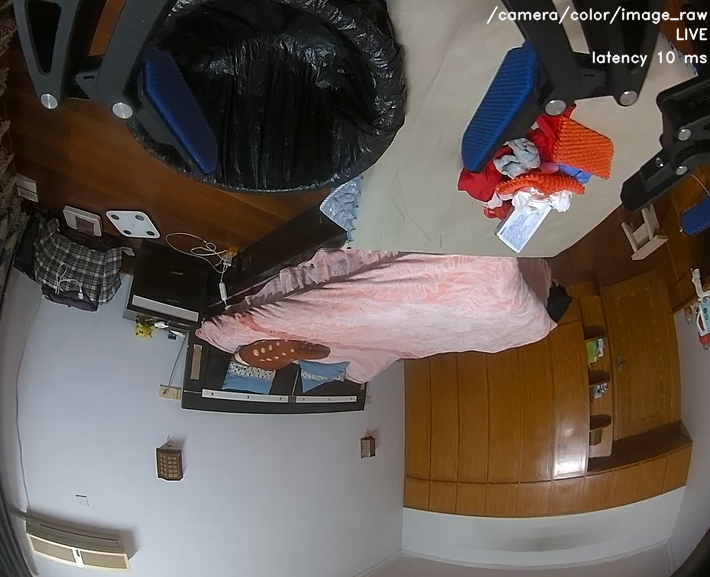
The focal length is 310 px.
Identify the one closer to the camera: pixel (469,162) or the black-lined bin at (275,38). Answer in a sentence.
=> Pixel (469,162) is closest.
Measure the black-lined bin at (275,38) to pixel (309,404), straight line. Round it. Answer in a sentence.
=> The distance is about 2.8 m.
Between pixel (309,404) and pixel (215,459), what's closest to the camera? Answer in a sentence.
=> The closer one is pixel (215,459).
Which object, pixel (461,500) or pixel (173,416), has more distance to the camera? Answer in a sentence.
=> That's pixel (461,500).
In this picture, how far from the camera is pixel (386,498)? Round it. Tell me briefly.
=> 3.2 m, roughly.
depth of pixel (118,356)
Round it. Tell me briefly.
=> Looks like 1.6 m.
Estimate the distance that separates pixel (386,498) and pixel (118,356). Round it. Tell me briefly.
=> Best guess: 3.4 m.
